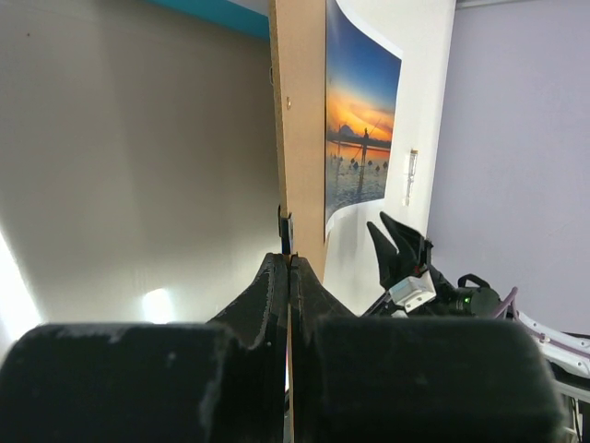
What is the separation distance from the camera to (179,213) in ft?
0.993

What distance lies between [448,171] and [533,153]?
0.216 metres

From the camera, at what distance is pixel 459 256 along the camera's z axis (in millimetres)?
1116

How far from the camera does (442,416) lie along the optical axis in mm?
30

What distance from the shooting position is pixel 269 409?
0.068 m

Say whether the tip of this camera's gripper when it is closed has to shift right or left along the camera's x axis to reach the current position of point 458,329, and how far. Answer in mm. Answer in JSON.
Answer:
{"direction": "right", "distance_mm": 19}

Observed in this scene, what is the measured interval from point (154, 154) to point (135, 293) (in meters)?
0.109

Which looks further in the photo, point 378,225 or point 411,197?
point 411,197

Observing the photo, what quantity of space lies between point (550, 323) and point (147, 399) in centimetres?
124.7

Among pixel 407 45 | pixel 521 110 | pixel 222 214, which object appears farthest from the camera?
pixel 521 110

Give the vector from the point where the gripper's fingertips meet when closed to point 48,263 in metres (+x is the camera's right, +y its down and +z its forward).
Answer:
(-0.154, 0.007, 0.078)

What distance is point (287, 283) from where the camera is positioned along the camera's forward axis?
0.119 metres

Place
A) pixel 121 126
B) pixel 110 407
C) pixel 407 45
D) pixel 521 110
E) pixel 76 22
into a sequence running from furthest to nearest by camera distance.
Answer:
pixel 521 110 > pixel 407 45 > pixel 121 126 > pixel 76 22 > pixel 110 407

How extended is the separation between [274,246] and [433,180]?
822 millimetres

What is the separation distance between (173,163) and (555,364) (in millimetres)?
730

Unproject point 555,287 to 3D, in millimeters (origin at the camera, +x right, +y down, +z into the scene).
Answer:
(712, 175, 981)

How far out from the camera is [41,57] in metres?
0.211

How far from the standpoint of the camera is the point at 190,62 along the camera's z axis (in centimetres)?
29.3

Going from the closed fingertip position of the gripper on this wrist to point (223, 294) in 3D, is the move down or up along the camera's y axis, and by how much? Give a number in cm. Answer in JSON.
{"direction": "down", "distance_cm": 5.3}

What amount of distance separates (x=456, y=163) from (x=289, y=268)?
1047 millimetres

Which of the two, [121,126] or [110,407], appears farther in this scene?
[121,126]

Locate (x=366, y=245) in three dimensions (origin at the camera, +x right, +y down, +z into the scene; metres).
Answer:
(0.134, 0.041, 0.689)

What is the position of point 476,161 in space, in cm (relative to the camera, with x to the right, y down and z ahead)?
(51.3, -17.5, 102.4)

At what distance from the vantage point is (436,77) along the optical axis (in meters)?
0.903

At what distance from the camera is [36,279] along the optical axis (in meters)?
0.224

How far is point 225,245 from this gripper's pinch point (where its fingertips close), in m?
0.213

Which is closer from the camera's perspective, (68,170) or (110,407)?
(110,407)
